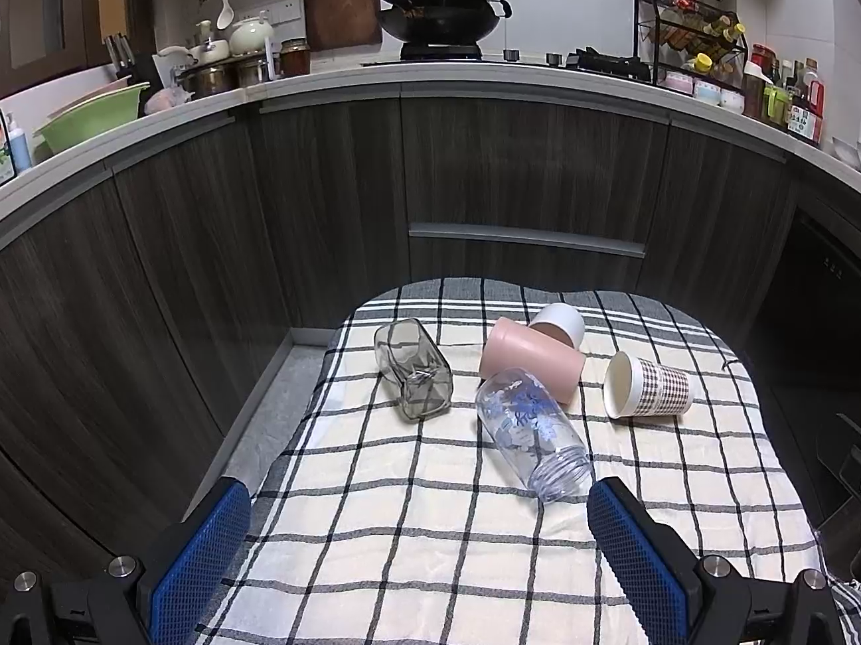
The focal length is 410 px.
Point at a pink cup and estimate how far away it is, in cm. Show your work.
Position in the image: (514, 344)
Edge pixels: (485, 345), (580, 376)
Size in the image = sqrt((580 - 485)^2 + (376 - 345)^2) = 100 px
Physical size: about 10.7 cm
Depth = focal length * physical size / size in the image = 410 * 10.7 / 100 = 43.9 cm
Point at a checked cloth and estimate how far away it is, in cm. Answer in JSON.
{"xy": [407, 616], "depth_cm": 27.5}
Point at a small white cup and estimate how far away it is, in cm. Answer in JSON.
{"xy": [561, 323], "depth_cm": 44.8}
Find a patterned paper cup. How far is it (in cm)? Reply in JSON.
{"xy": [639, 385], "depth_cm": 37.8}
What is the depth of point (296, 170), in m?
0.89
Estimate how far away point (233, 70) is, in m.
1.03
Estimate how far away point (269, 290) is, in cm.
106.8
